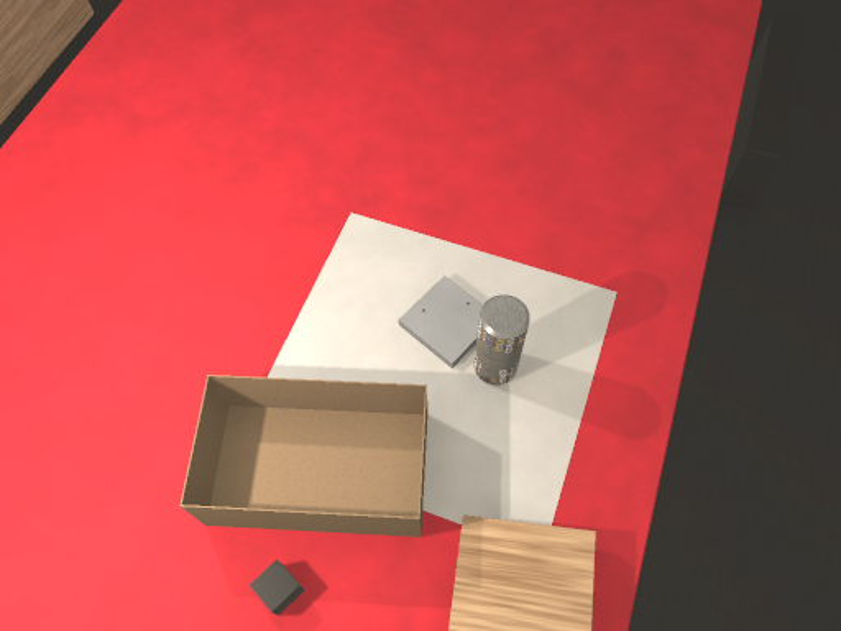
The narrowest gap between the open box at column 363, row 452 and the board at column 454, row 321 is 2.6 inches.
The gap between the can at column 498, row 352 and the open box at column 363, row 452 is 3.0 inches.
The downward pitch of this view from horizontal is 62 degrees.
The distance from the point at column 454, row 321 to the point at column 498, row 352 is 4.8 inches.
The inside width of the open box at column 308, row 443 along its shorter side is 5.4 inches.
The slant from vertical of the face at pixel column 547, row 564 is 82 degrees.
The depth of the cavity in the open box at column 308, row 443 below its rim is 3.5 inches.
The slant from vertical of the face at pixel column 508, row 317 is 90 degrees.
